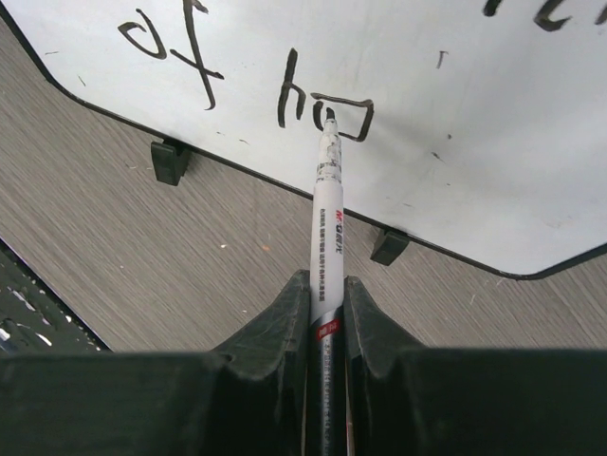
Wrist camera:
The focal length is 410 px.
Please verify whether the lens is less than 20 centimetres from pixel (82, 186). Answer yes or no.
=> No.
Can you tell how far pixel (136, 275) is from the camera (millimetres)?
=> Around 304 millimetres.
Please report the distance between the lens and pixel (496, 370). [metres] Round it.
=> Around 0.03 metres.
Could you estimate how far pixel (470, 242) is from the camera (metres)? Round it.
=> Around 0.21 metres.
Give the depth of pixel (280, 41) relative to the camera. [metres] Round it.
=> Around 0.14 metres.
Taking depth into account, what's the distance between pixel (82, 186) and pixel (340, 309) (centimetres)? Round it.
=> Around 24 centimetres.
